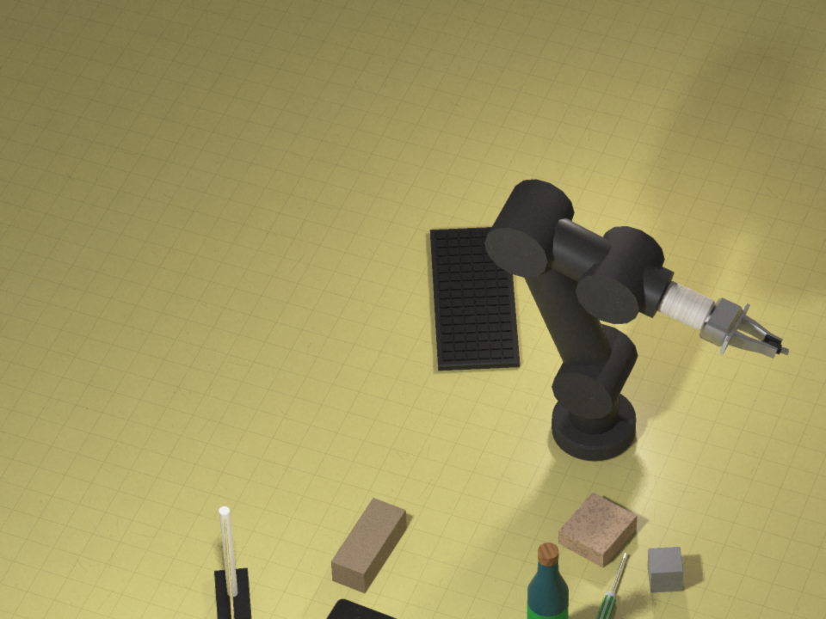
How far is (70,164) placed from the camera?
230.50 inches

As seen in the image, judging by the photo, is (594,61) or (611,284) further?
(594,61)

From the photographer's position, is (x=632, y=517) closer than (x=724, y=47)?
Yes

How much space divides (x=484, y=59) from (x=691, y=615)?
1.243 m

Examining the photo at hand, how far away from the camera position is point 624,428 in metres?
5.387

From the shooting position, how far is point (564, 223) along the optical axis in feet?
16.829

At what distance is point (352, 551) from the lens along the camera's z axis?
17.121 feet

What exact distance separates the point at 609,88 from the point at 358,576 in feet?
3.787

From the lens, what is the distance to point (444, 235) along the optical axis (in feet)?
18.700

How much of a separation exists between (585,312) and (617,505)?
304 millimetres

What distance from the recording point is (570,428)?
5.389 meters

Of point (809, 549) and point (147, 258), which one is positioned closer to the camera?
point (809, 549)

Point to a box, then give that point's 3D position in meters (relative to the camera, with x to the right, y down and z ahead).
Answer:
(597, 530), at (0.279, 0.333, 5.255)

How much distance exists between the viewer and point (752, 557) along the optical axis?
525.4cm

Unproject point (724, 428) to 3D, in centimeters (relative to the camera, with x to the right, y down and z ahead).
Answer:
(48.6, 18.6, 542.8)

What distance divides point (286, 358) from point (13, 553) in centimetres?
56.1

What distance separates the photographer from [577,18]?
606.7 centimetres

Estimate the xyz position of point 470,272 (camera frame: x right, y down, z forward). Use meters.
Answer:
(0.093, -0.061, 5.646)

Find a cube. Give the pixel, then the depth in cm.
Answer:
(665,569), 518.2 cm
